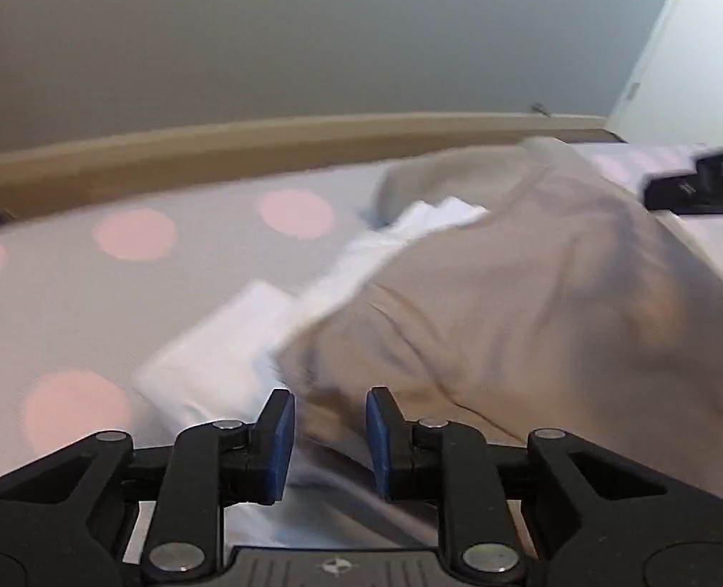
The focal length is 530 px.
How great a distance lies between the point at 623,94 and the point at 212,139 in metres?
2.099

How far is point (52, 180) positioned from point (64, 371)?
1.287m

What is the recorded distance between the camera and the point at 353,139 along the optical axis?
181.7 centimetres

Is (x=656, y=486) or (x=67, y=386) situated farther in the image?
(x=67, y=386)

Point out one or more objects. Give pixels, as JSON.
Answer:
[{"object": "beige garment", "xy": [532, 312]}, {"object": "white garment", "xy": [253, 341]}]

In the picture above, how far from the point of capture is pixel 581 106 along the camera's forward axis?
2.328 meters

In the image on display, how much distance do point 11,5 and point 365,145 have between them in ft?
4.095

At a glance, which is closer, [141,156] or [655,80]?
[141,156]

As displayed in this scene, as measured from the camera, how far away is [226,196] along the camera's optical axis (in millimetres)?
509

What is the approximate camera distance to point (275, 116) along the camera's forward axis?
1.600 metres

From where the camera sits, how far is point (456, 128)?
202.8 centimetres

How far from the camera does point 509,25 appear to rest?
172.3 cm

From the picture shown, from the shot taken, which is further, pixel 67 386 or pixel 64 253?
pixel 64 253

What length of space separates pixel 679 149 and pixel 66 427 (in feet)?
4.425

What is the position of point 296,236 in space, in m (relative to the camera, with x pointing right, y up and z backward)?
(-0.061, 0.054, -0.495)

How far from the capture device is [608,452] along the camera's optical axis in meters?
0.087

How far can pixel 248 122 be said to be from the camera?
1566 millimetres

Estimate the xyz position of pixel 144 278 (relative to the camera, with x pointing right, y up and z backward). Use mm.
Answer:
(-176, 11, -408)
